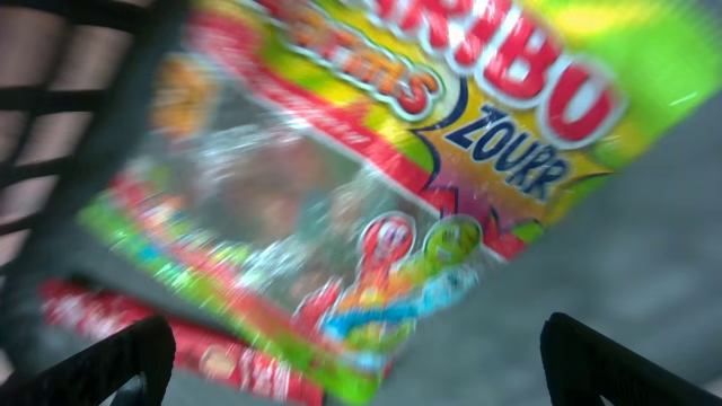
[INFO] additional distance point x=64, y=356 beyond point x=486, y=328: 6.3 centimeters
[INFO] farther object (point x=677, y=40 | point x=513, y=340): Point x=513, y=340
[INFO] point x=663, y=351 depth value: 13.5 centimeters
